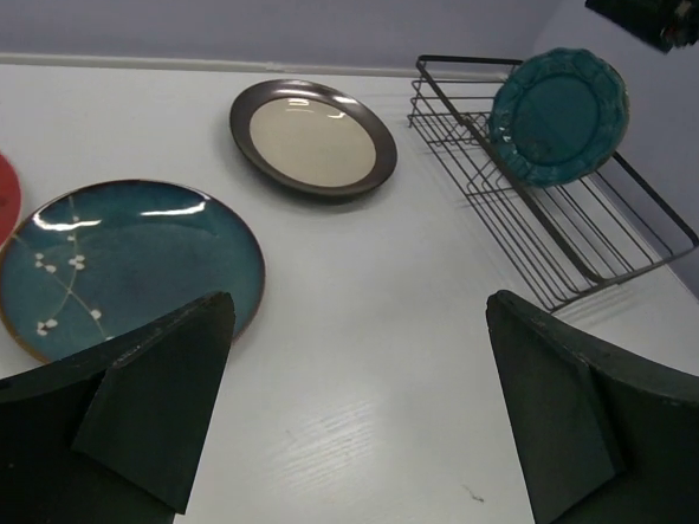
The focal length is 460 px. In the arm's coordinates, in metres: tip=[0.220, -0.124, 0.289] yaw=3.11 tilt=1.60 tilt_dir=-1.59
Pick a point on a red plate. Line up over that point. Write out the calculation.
Red plate: pixel (8, 187)
Going straight down, the gripper lands at: (251, 493)
Gap right in the picture ≈ -0.260 m
Gap up in the picture ≈ 0.228 m
Picture right, in the arm's axes = (cos(yaw), sin(yaw)) = (cos(3.11), sin(3.11)) = (-1.000, 0.032)
Picture up, in the arm's axes = (-sin(yaw), cos(yaw)) = (-0.032, -1.000)
Move = gap right × picture right + gap up × picture up = -0.260 × (-1.000, 0.032) + 0.228 × (-0.032, -1.000) = (0.253, -0.236) m
Target = tip + move = (0.220, -0.124) + (0.253, -0.236) = (0.473, -0.360) m
Distance to move = √(0.253² + (-0.236)²) = 0.346 m
Lined up before moving (within 0.02 m)? 0.346 ≥ 0.02, so no
